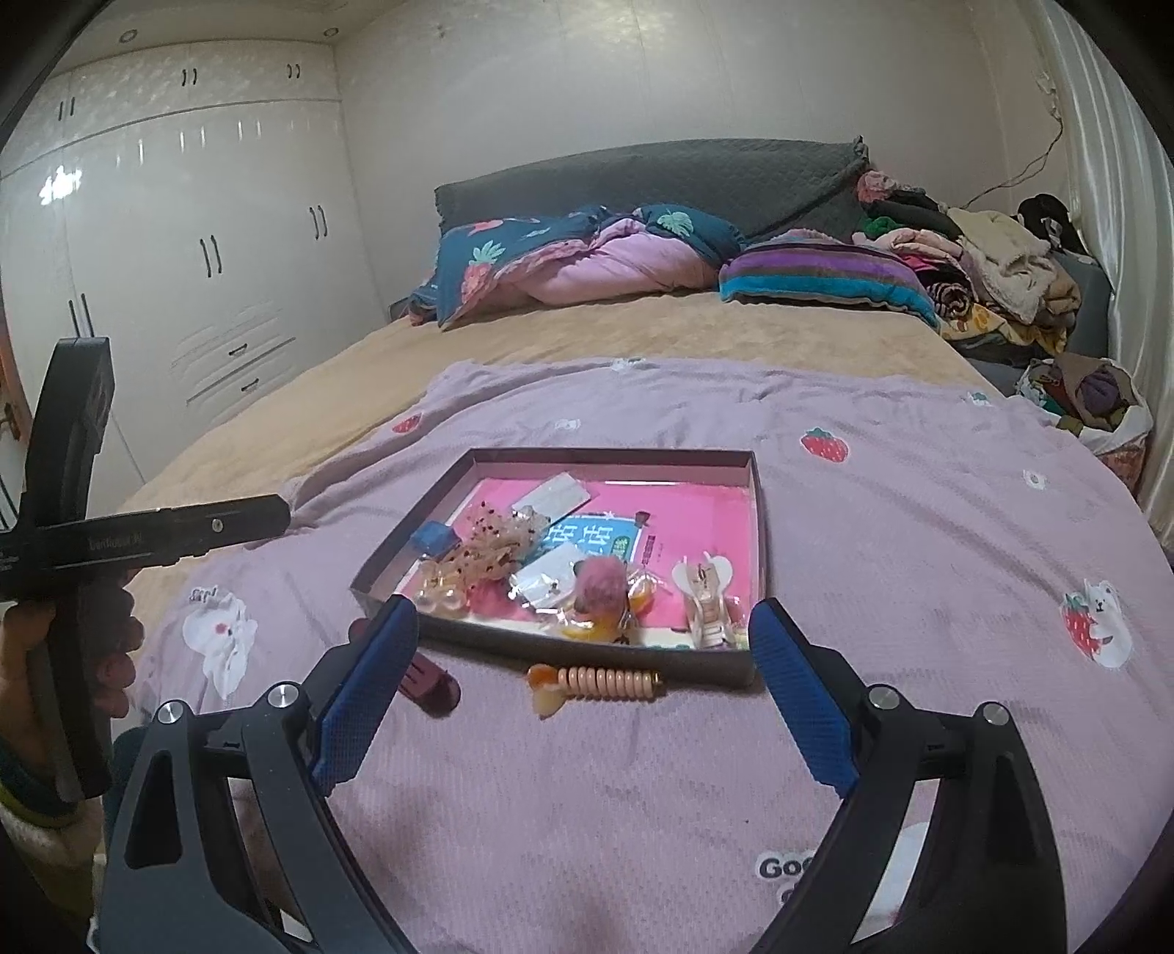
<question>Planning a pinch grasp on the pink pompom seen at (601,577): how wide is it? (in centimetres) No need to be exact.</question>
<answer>3 cm</answer>
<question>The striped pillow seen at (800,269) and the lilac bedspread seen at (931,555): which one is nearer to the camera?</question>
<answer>The lilac bedspread</answer>
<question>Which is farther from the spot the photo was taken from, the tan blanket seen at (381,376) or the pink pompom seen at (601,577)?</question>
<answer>The tan blanket</answer>
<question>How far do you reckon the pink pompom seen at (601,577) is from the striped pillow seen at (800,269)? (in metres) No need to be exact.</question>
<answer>1.10 m</answer>
